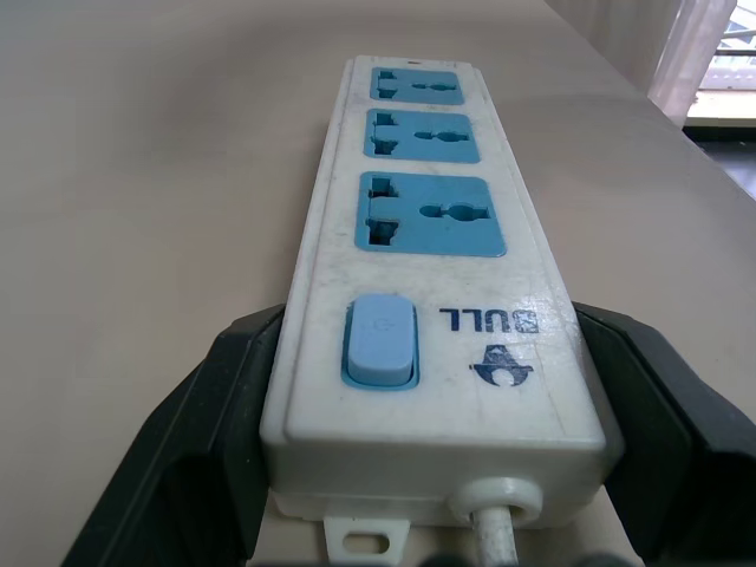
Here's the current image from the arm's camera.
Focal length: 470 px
The blue switch measures 0.5 inches across.
